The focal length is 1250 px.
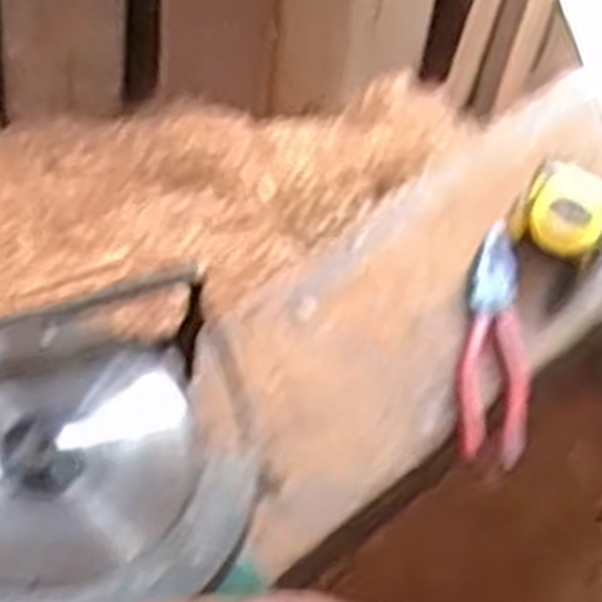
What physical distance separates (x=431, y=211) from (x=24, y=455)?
0.468 m

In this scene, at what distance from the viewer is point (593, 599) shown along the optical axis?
1476mm

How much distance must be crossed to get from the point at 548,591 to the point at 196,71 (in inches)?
29.13

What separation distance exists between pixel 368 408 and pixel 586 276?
20.9cm

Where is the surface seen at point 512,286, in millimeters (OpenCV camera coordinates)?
(157, -10, 956)

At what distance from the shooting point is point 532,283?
37.69 inches

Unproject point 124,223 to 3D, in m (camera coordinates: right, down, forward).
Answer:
(-0.185, -0.080, 1.300)

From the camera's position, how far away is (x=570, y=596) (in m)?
1.483

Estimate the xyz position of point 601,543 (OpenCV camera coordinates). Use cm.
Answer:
(35.7, 29.1, 151.4)

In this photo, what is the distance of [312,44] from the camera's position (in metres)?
1.458

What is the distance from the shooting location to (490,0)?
1.629 m

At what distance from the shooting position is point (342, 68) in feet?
4.895

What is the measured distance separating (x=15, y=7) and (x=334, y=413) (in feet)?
2.134

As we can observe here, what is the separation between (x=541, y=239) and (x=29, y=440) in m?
0.474

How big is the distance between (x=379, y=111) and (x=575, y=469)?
49.4cm

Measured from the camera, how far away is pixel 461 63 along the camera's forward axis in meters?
1.619

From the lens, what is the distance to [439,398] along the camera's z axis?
0.901m

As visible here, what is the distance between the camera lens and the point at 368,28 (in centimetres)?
149.4
